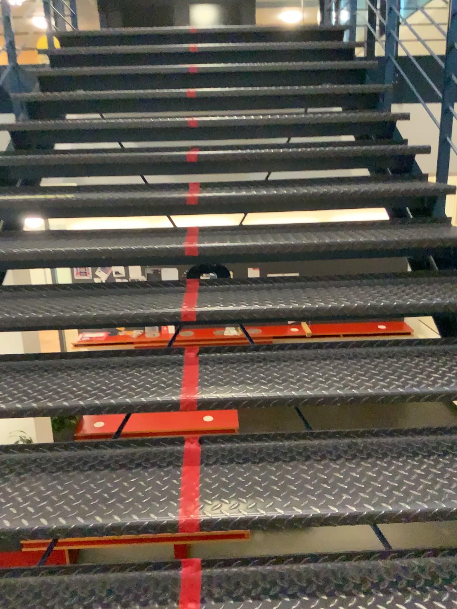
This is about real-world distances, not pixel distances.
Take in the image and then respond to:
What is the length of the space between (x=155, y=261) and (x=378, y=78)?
1.92 m

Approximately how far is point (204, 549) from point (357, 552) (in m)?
0.39

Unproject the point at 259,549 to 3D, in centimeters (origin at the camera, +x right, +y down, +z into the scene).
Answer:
(8, 63, 126)

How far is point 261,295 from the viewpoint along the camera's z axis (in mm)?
1797

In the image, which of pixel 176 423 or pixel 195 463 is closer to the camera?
pixel 195 463

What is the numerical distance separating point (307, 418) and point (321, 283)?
1.96ft

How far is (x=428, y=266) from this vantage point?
80.5 inches

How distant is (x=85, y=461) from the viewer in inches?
56.5

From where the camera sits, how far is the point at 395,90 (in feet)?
9.48

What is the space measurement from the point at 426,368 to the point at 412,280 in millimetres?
441

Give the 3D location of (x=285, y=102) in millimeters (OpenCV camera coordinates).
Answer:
(328, -1103, 2846)

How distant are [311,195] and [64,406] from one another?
56.6 inches

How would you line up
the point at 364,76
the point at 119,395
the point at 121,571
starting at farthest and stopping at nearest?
1. the point at 364,76
2. the point at 119,395
3. the point at 121,571

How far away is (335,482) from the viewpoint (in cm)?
131

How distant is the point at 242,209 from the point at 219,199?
127mm

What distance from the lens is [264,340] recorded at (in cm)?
175

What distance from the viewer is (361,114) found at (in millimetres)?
2826

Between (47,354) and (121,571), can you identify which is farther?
(47,354)

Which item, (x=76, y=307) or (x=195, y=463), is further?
(x=76, y=307)

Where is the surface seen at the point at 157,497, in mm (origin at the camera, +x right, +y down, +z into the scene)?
(-177, 502, 1271)

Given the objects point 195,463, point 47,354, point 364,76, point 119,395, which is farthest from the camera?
point 364,76

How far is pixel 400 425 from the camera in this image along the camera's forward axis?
1503 mm

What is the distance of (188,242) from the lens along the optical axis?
2.11 meters
